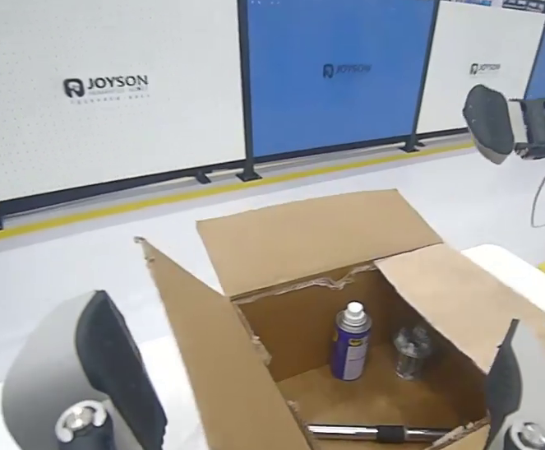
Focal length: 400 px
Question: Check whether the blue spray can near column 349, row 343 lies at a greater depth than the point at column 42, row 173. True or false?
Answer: false

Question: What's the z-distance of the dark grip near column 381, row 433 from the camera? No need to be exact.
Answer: 0.4 m

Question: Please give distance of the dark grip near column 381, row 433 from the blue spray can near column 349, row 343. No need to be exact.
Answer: 0.1 m

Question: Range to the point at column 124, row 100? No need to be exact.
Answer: 2.2 m

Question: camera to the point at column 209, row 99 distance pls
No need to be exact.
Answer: 2.4 m

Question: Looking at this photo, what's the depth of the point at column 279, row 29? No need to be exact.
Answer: 2.4 m

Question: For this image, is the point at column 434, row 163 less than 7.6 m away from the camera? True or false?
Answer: true

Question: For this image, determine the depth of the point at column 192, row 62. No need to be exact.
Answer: 2.3 m

